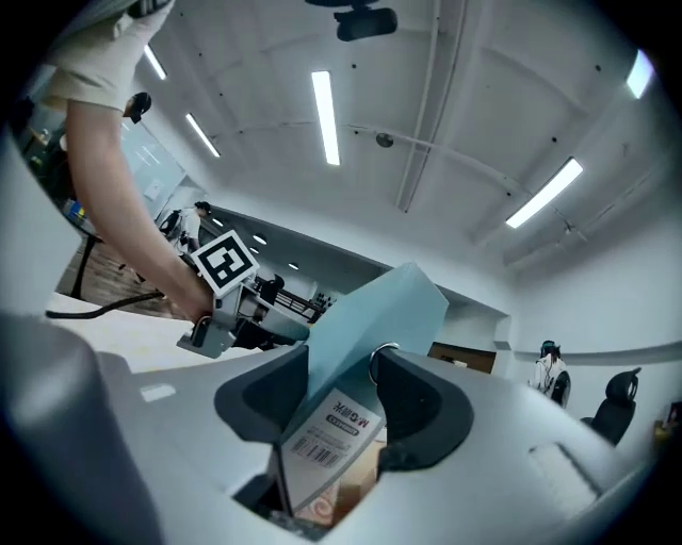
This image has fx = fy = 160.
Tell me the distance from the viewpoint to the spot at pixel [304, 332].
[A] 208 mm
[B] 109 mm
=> A
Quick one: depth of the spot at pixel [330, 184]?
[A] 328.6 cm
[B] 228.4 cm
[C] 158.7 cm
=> A
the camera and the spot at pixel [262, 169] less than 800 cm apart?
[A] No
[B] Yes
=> B
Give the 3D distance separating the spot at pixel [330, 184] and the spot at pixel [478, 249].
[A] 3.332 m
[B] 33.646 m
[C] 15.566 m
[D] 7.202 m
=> A
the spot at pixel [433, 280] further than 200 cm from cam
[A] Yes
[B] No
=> A
